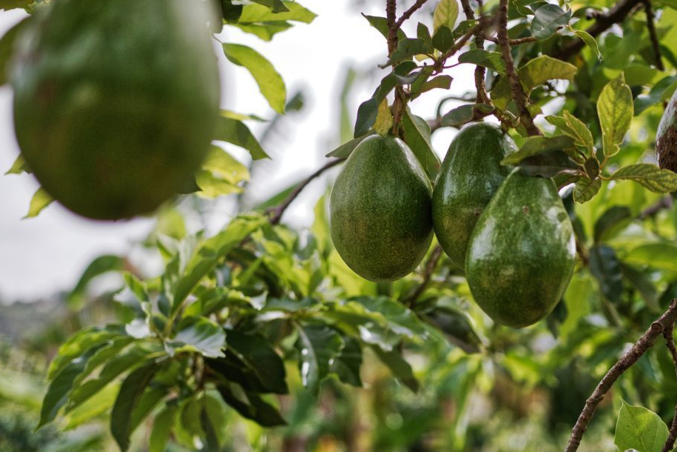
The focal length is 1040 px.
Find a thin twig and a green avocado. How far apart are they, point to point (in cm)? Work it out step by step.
Thin twig: at (297, 190), depth ≈ 92.9 cm
Green avocado: at (120, 77), depth ≈ 48.1 cm
Offset across the image ≈ 7.0 cm
Depth offset = 92.9 - 48.1 = 44.8 cm
Distance = √(offset across the image² + depth offset²) = √(7.0² + 44.8²) = 45.3 cm
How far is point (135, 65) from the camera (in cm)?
48.2
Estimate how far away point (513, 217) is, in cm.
62.2
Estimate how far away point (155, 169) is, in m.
0.48
